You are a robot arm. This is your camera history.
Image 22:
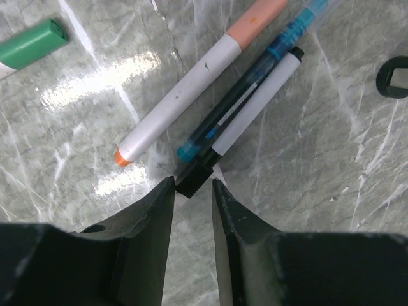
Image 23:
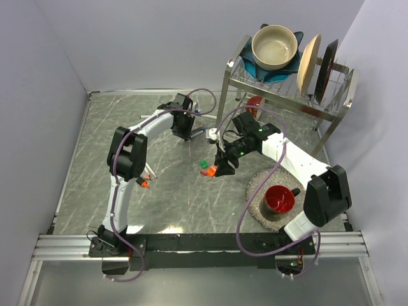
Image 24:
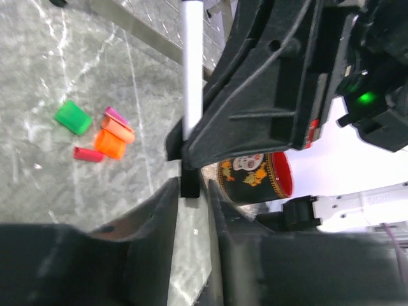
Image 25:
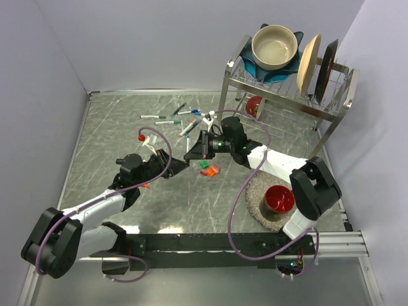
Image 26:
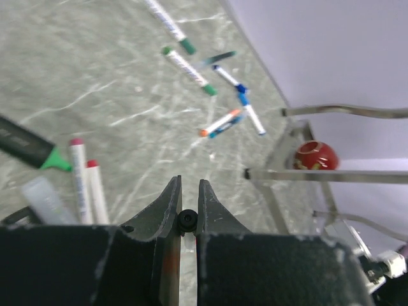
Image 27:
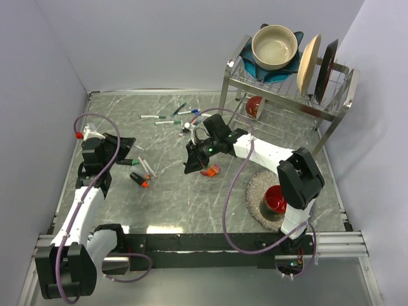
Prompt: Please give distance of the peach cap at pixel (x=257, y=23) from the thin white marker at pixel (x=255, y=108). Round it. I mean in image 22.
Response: ~4cm

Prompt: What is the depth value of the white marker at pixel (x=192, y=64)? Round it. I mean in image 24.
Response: ~12cm

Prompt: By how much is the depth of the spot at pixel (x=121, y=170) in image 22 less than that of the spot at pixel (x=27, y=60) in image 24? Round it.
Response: 9cm

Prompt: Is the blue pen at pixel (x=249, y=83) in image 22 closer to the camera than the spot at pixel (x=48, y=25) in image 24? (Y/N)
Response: Y

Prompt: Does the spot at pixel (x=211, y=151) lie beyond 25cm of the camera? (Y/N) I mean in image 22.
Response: N

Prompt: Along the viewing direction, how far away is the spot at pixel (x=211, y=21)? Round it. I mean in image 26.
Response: ~46cm

